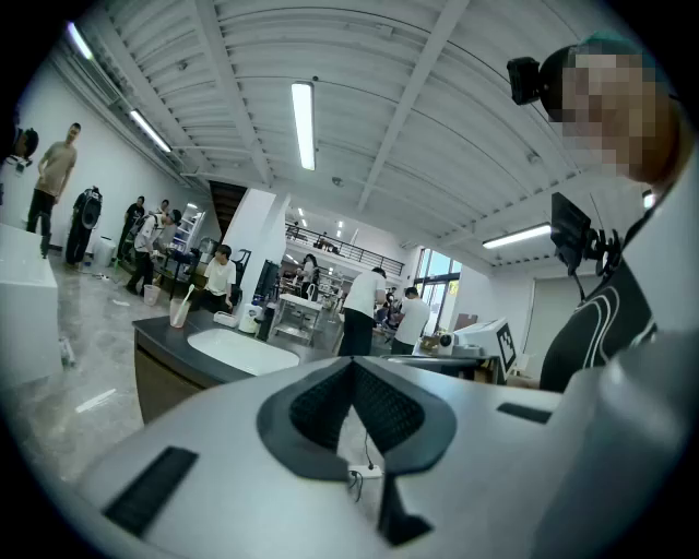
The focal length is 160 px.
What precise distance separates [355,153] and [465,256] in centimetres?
319.9

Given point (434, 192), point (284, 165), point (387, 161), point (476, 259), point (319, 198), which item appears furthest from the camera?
point (476, 259)

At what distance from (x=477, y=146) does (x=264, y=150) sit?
2.891 metres

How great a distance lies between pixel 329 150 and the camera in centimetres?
187.9

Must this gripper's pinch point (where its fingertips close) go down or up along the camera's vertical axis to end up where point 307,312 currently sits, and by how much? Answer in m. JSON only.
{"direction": "down", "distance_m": 0.486}

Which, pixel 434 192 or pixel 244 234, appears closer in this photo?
pixel 434 192

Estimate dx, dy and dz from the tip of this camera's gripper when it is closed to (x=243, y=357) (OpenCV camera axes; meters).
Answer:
(-0.417, 0.247, 0.425)

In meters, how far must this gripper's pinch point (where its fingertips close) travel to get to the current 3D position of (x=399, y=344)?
2.307

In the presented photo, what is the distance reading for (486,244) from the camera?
2175 mm

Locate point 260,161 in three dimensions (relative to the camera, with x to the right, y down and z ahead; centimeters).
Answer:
(-146.0, -195.0, 216.9)

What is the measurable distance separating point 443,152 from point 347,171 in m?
1.359

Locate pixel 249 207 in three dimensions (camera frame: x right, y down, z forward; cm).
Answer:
(-206.0, -148.0, 294.5)

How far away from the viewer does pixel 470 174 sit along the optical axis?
150.5 centimetres

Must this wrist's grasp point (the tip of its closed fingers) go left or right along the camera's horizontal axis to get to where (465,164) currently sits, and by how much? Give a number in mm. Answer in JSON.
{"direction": "right", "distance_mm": 1309}

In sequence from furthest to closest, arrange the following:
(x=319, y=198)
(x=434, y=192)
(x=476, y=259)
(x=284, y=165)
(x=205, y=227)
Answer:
(x=205, y=227)
(x=476, y=259)
(x=319, y=198)
(x=284, y=165)
(x=434, y=192)

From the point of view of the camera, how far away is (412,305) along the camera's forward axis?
2159 mm

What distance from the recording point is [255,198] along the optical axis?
9.726ft

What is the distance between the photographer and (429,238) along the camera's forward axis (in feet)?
10.441

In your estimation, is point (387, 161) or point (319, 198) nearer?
point (387, 161)

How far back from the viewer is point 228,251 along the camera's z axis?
1.938 m

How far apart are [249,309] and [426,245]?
3.331m

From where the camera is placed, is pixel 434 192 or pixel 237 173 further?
pixel 237 173

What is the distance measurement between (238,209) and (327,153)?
2193 mm

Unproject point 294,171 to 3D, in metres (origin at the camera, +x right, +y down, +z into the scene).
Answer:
(-0.972, -1.902, 2.528)

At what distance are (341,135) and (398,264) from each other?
4554mm

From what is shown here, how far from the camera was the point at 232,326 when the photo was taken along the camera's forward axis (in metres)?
0.699

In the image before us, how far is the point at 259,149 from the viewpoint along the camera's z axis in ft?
6.508
